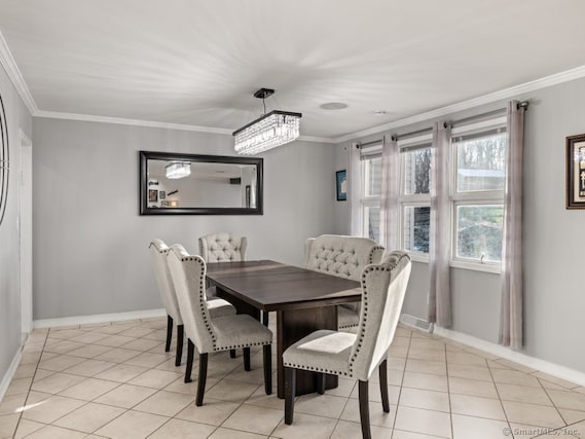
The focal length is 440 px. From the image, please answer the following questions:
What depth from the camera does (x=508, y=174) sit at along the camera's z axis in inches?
151

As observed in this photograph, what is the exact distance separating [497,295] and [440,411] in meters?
1.60

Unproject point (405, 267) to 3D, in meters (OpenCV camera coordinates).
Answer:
(0.65, 0.28, 2.54)

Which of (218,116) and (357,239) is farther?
(218,116)

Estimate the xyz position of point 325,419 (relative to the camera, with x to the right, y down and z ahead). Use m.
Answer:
(0.20, 1.24, 2.72)

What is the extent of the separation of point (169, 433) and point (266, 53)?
2480 mm

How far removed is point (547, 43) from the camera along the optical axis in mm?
2882

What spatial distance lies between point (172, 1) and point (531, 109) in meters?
3.05

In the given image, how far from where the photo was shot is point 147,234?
5.29 meters

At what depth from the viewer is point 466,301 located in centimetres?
436

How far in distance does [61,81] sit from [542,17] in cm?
354

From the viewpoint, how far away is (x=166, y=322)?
5109mm

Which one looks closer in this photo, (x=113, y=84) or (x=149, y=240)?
(x=113, y=84)

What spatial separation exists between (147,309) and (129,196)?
4.56ft

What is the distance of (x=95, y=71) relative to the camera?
3381 millimetres

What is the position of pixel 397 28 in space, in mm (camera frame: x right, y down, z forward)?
(623, -1138, 2632)

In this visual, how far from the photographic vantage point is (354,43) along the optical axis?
285 cm

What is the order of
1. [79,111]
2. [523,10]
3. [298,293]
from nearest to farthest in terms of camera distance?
[523,10]
[298,293]
[79,111]

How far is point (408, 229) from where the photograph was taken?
5227 mm

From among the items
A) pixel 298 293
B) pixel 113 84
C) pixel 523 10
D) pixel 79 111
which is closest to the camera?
pixel 523 10

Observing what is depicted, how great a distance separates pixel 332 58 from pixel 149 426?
2687 millimetres

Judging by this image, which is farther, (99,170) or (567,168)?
(99,170)

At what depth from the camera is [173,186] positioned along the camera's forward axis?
5.42 m
